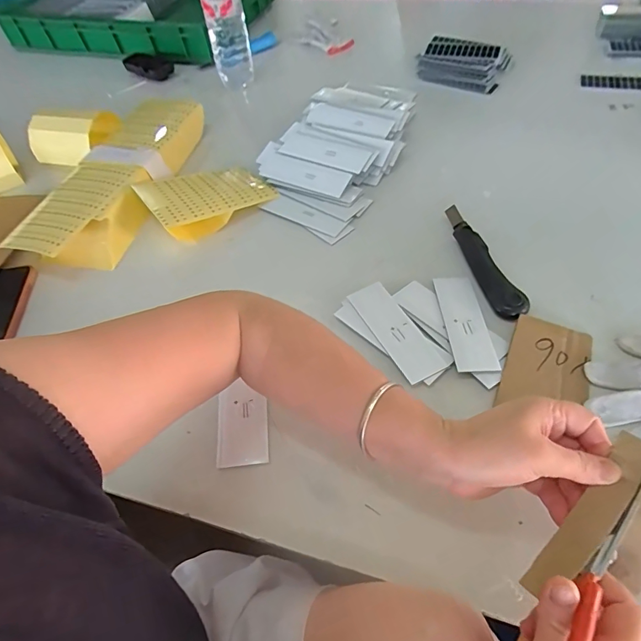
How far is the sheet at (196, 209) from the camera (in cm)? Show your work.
Opposite edges: (153, 215), (276, 191)
True size: about 17.8 cm
Size in the image = sqrt((276 - 153)^2 + (215 - 191)^2) = 125 px
Focal length: about 420 px
Depth = focal length * true size / size in the image = 420 * 17.8 / 125 = 59.8 cm
